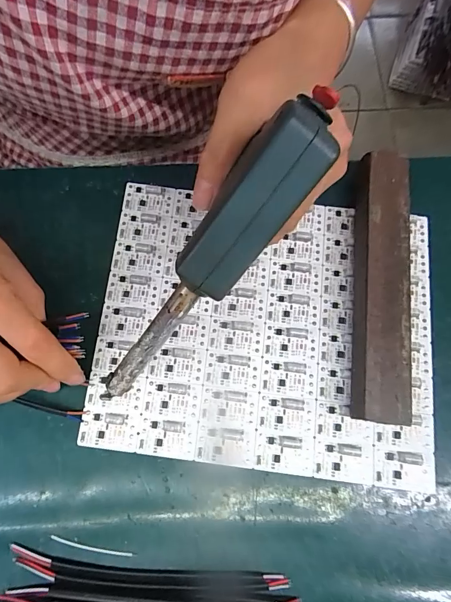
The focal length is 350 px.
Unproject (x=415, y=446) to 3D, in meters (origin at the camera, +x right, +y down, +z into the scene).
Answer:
(0.125, 0.099, 0.241)

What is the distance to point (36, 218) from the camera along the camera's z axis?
26.5 centimetres

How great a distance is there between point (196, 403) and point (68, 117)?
0.724ft

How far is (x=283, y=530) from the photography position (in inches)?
8.56

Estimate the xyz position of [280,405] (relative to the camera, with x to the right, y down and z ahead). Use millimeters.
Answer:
(36, 74, 242)

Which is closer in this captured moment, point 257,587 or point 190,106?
point 257,587

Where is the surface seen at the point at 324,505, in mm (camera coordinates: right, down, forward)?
(64, 135, 224)

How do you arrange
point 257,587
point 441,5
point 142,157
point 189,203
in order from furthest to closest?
point 441,5
point 142,157
point 189,203
point 257,587

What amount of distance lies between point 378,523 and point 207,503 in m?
0.112

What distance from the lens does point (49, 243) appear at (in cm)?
26.1

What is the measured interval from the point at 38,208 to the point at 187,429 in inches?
8.07

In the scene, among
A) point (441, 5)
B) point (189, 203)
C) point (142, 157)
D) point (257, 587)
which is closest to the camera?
point (257, 587)

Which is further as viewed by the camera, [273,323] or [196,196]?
[273,323]

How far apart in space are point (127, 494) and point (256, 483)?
0.087 m

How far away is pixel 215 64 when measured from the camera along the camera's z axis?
23.7cm

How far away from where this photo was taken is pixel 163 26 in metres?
0.201

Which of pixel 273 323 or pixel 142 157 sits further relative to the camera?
pixel 142 157

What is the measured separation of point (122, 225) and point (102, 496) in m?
0.198

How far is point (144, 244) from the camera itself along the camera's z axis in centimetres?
26.9

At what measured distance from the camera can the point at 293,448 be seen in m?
0.232

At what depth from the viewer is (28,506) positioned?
0.672 feet

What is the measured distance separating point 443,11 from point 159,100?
57.56 inches

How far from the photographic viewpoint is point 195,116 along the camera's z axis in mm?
301
